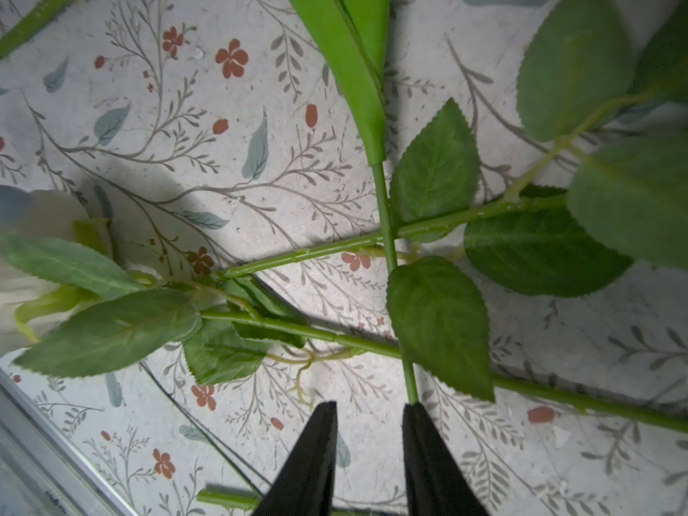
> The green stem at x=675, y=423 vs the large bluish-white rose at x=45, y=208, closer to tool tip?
the green stem
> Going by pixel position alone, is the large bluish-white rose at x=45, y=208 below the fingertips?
no
